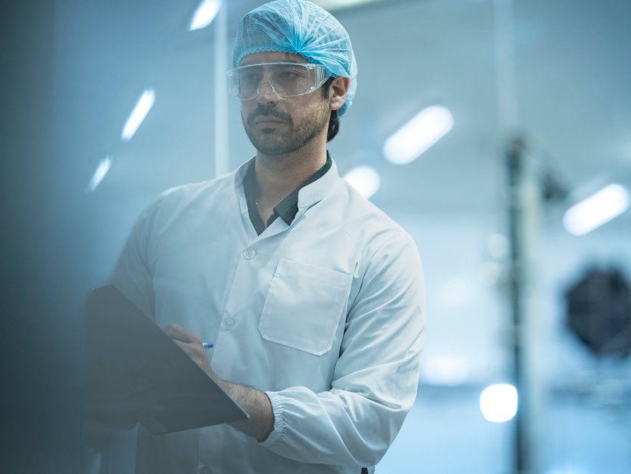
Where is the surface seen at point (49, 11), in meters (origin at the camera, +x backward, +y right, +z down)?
(-1.04, -0.38, -0.32)

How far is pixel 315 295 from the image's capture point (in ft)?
3.52

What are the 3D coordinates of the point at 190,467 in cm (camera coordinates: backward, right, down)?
(-105, -18, 34)

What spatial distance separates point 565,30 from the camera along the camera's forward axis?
114 inches

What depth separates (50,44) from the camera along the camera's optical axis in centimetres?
102

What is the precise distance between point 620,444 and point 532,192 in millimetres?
1200

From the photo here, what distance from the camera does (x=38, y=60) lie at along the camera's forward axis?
102cm

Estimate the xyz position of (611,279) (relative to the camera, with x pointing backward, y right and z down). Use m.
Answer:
(-3.18, 1.36, 0.20)

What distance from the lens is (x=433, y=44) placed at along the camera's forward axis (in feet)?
8.47

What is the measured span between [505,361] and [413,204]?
0.95 metres

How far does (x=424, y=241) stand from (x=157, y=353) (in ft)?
6.39

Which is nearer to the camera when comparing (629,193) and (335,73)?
(335,73)

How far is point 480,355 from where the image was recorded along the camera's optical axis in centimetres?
301

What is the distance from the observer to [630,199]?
10.3 feet

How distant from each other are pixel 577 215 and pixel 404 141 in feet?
3.31

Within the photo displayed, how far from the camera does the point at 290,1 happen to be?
1.10 m

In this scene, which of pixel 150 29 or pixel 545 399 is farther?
pixel 545 399

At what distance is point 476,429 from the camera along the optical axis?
295cm

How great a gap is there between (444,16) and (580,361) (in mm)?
1673

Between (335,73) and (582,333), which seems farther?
(582,333)

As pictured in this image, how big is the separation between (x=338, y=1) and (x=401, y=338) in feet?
2.23
